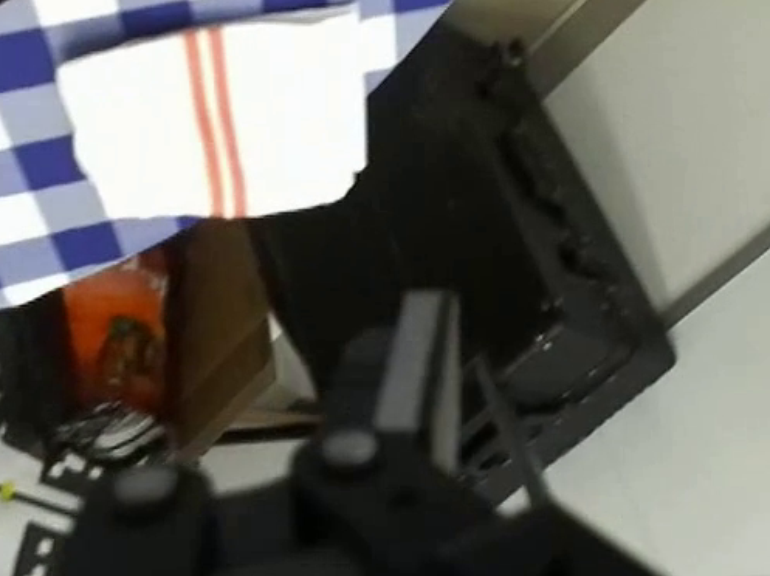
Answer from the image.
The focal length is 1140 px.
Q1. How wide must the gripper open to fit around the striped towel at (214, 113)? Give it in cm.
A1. About 17.8 cm

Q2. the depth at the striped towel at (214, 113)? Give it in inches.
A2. About 27.6 in

